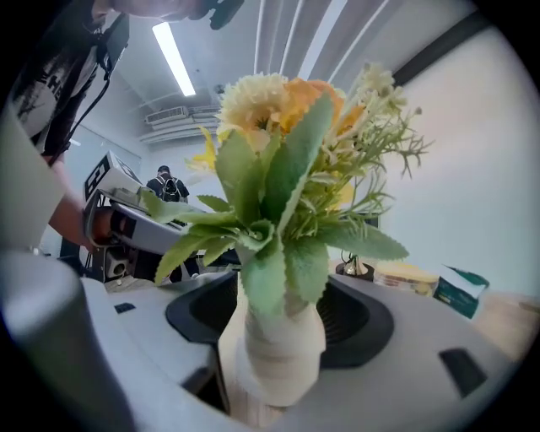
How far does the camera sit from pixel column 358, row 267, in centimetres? 33 cm
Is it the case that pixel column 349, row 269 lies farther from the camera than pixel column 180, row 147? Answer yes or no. No
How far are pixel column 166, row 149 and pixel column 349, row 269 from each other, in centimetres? 365 cm
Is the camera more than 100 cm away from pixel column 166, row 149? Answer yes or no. Yes
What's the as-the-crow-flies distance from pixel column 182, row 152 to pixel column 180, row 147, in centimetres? 16 cm
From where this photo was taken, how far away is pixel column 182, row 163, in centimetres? 230 cm
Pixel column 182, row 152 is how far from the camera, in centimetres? 230 cm
